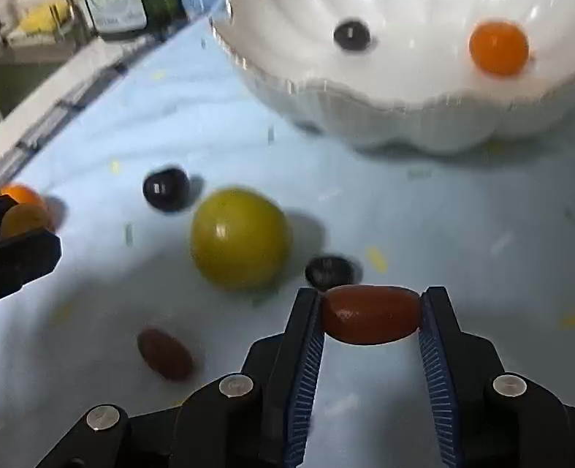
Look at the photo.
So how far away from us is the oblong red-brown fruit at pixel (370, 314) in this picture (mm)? Estimated at 115 millimetres.
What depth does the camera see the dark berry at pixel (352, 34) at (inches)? 12.6 inches, roughly.
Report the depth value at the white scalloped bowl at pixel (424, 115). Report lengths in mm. I'd say 190 millimetres.
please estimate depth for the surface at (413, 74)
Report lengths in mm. The surface at (413, 74) sits about 301 millimetres away.
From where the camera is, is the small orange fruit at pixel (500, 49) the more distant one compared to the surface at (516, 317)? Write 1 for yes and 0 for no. 1
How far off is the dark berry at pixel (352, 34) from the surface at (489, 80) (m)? Straight line: 0.111 metres.
